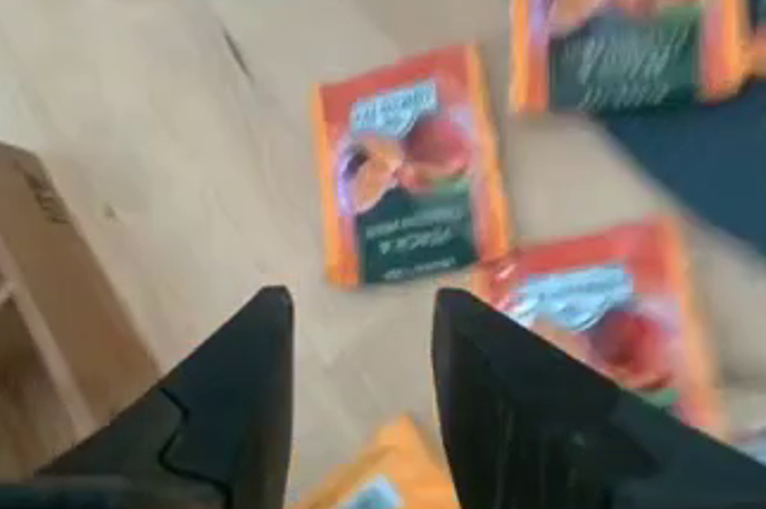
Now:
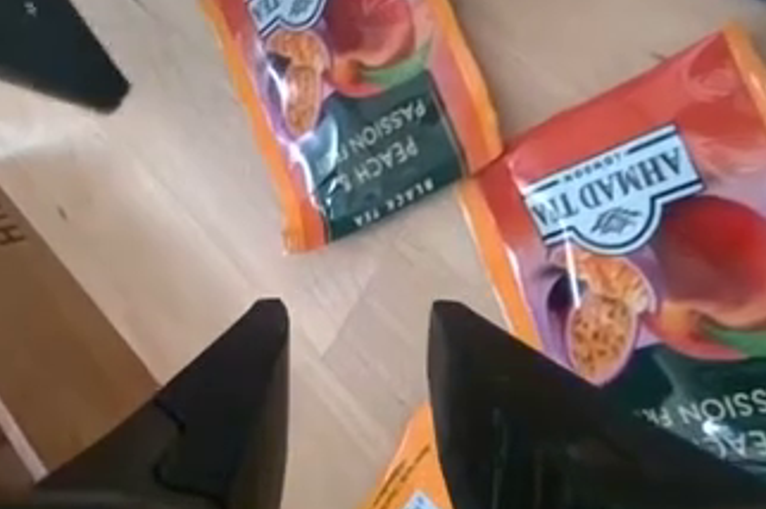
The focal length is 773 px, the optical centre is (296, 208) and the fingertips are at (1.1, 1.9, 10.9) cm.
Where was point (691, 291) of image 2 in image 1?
[611, 359]
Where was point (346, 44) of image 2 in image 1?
[418, 157]
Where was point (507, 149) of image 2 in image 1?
[511, 253]
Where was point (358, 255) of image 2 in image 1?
[377, 299]
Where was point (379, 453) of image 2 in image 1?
[349, 448]
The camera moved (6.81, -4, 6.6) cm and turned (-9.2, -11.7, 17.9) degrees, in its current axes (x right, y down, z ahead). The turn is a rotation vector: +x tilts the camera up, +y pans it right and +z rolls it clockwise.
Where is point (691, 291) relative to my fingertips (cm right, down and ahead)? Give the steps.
Match in image 1: (611, 359)
Lens distortion: small
Without the rotation = (611, 359) rotated by (9.2, 11.7, -17.9) degrees = (825, 104)
Parallax in y = 104 - 291 = -187 px
Pixels from centre = 104 - 208 = -104 px
Depth = (focal length * move down - pixels from centre * move ahead) / parallax = (773 * (-4) - (-104) * 6.6) / (-187) = (-3092 - (-686.4)) / (-187) = -2405.6 / (-187) = 12.9 cm
Right of the camera = (x - centre x) * depth / focal length = (691 - 296) * 12.9 / 773 = 6.6 cm
Down from the camera = (y - centre y) * depth / focal length = (291 - 208) * 12.9 / 773 = 1.4 cm
Offset = (right, down, depth) - fingertips = (6.6, 1.4, 12.9) - (1.1, 1.9, 10.9) = (5.5, -0.5, 2.0) cm
Between the fingers? no
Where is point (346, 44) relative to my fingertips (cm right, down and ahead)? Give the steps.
Match in image 1: (418, 157)
Lens distortion: small
Without the rotation = (418, 157) rotated by (9.2, 11.7, -17.9) degrees = (547, -39)
Parallax in x = 547 - 346 = 201 px
Pixels from centre = 547 - 296 = 251 px
Depth = (focal length * move right - pixels from centre * move ahead) / parallax = (773 * 6.81 - 251 * 6.6) / 201 = (5264.13 - 1656.6) / 201 = 3607.53 / 201 = 17.9 cm
Right of the camera = (x - centre x) * depth / focal length = (346 - 296) * 17.9 / 773 = 1.2 cm
Down from the camera = (y - centre y) * depth / focal length = (44 - 208) * 17.9 / 773 = -3.8 cm
Offset = (right, down, depth) - fingertips = (1.2, -3.8, 17.9) - (1.1, 1.9, 10.9) = (0.1, -5.7, 7.0) cm
Between the fingers? no
